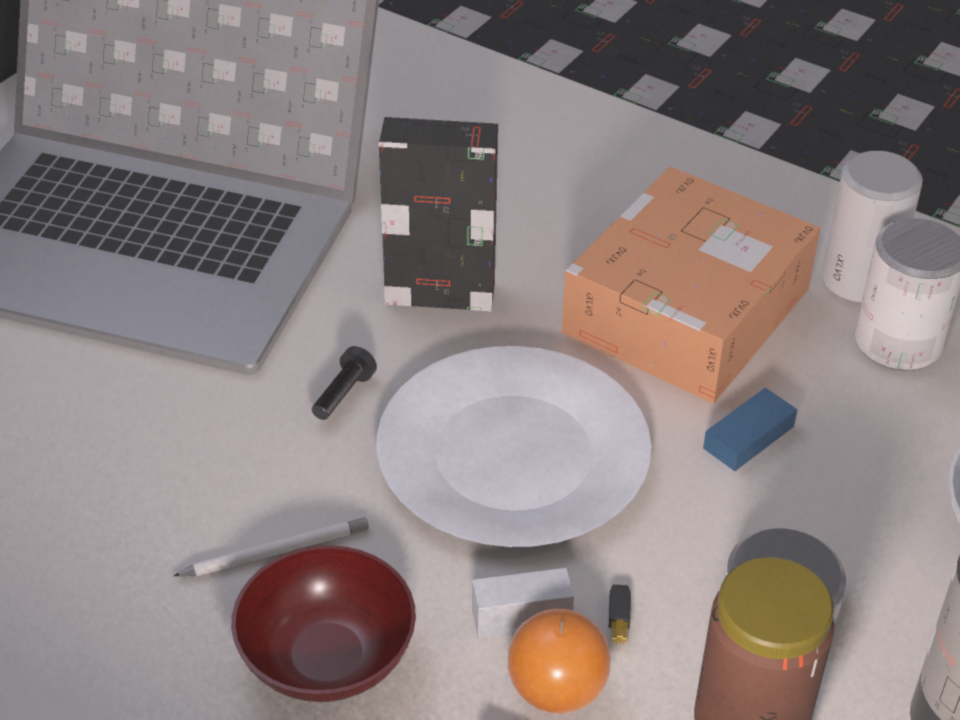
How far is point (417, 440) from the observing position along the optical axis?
4.333 ft

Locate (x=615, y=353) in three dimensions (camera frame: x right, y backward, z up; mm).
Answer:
(114, -1400, 5)

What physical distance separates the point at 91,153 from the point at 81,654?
575 mm

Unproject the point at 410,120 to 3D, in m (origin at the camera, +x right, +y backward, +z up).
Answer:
(-0.056, -1.350, 0.194)

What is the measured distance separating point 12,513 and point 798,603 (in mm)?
602

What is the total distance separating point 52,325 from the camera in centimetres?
141.5

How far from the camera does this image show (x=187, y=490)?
129.3 centimetres

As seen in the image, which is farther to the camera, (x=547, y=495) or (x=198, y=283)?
(x=198, y=283)

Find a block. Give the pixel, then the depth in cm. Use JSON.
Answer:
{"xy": [517, 599], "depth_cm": 117.5}

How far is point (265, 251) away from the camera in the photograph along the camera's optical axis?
1.479 meters

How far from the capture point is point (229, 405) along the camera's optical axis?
53.52 inches

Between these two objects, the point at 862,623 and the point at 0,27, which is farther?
the point at 0,27

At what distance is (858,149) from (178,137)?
5.920 feet

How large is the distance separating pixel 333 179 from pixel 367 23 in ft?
0.479

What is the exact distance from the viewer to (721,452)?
131.4cm

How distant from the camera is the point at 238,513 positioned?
127.7cm

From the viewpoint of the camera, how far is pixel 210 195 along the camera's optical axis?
1.535 metres

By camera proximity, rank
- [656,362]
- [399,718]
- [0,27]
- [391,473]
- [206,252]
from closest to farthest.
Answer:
1. [399,718]
2. [391,473]
3. [656,362]
4. [206,252]
5. [0,27]
